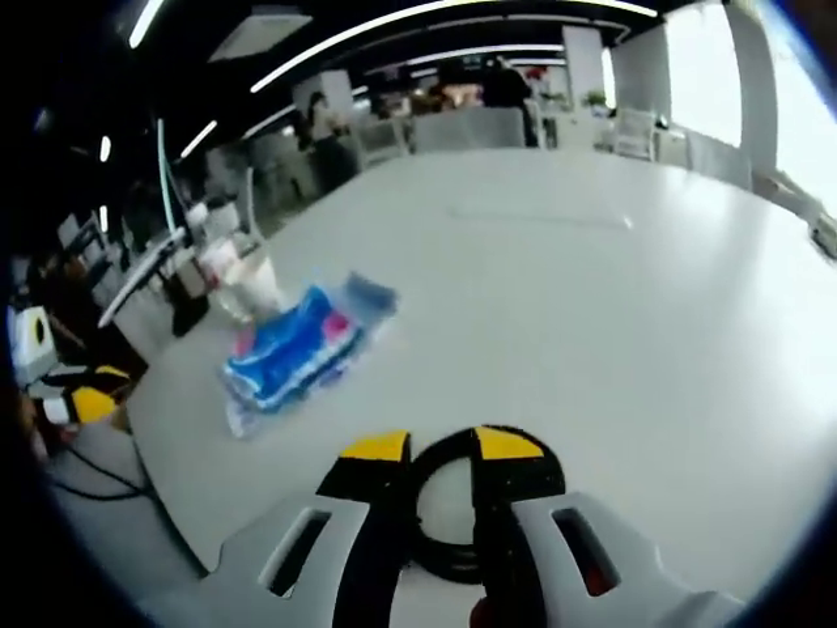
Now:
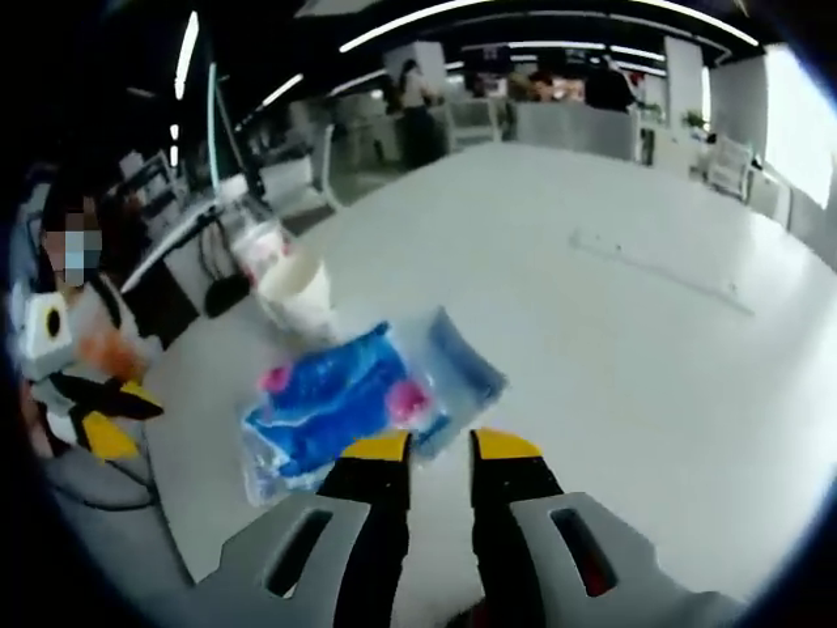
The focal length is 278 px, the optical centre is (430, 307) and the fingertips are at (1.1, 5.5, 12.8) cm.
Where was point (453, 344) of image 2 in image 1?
[362, 287]
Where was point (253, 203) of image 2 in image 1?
[212, 222]
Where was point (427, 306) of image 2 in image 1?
[345, 275]
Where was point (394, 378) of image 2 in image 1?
[325, 315]
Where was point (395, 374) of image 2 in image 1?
[326, 312]
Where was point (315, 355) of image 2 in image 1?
[270, 322]
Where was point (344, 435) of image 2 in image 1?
[297, 357]
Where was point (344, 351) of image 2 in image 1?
[290, 313]
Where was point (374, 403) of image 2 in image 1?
[314, 331]
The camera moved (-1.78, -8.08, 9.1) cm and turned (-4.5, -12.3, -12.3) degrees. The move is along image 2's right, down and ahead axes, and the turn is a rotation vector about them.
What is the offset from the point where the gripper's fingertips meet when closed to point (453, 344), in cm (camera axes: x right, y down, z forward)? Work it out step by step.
Same point in image 1: (362, 287)
Lens distortion: small
Corrected for the turn = (362, 287) rotated by (4.5, 12.3, 12.3) degrees = (430, 258)
Disparity in y = 258 − 344 = -86 px
Pixels from centre = 258 − 307 = -49 px
Depth = (focal length × move down − pixels from centre × move ahead) / disparity = (278 × (-8.08) − (-49) × 9.1) / (-86) = (-2246.24 − (-445.9)) / (-86) = -1800.34 / (-86) = 20.9 cm
Right of the camera = (x − centre x) × depth / focal length = (453 − 430) × 20.9 / 278 = 1.7 cm
Down from the camera = (y − centre y) × depth / focal length = (344 − 307) × 20.9 / 278 = 2.8 cm
From the fingertips = (right, down, depth) − fingertips = (1.7, 2.8, 20.9) − (1.1, 5.5, 12.8) = (0.6, -2.7, 8.1) cm
Between the fingers? no
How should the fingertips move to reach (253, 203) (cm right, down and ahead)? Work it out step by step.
Same point in image 1: (212, 222)
Lens distortion: too large to triangulate
Estimated depth ≈ 21.2 cm
Right of the camera ≈ -16.9 cm
Down from the camera ≈ -9.9 cm
From the fingertips = (right, down, depth) − fingertips = (-16.9, -9.9, 21.2) − (1.1, 5.5, 12.8) = (-18.0, -15.4, 8.4) cm
Between the fingers? no
